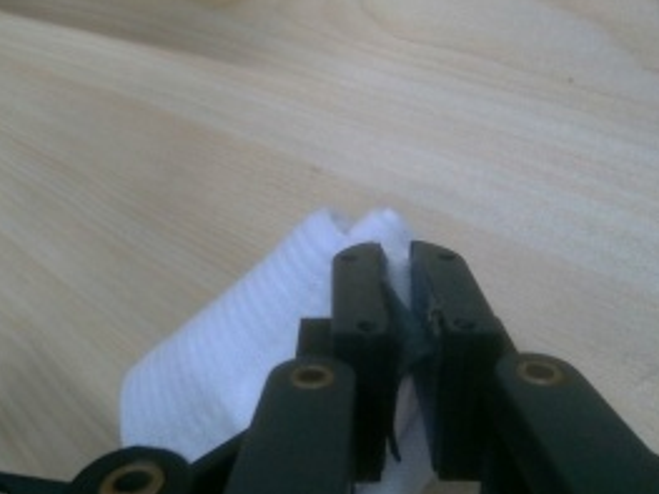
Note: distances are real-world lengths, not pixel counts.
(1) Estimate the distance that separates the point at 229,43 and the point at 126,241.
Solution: 8.6 centimeters
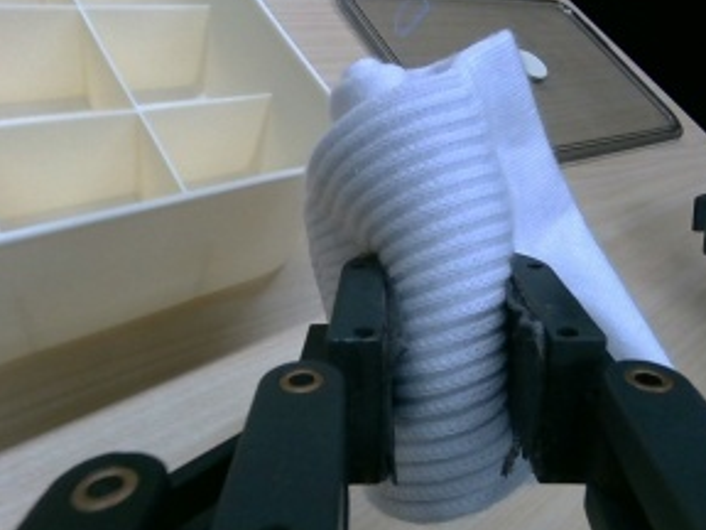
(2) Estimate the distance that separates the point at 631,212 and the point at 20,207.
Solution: 37.2 centimeters
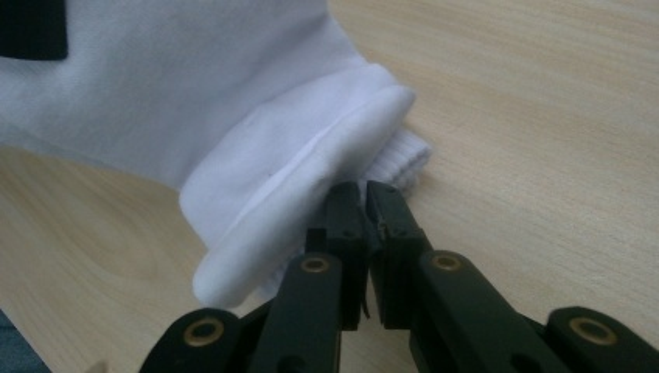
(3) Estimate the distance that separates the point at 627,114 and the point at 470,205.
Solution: 5.7 centimeters
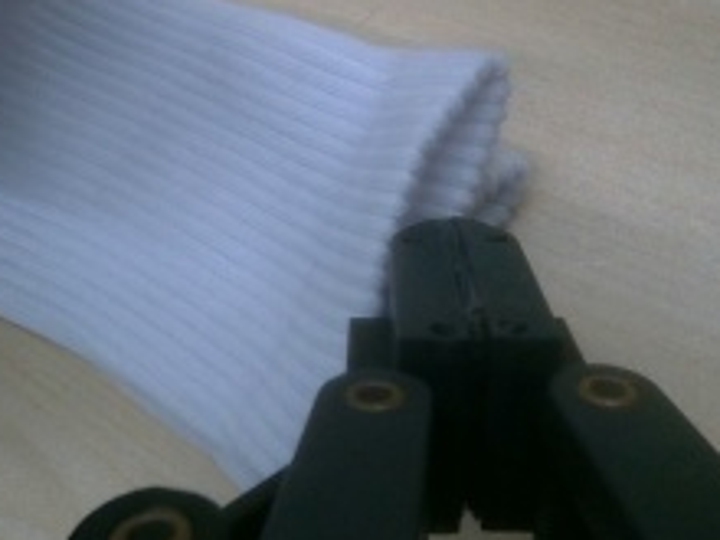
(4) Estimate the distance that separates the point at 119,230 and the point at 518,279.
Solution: 8.2 centimeters
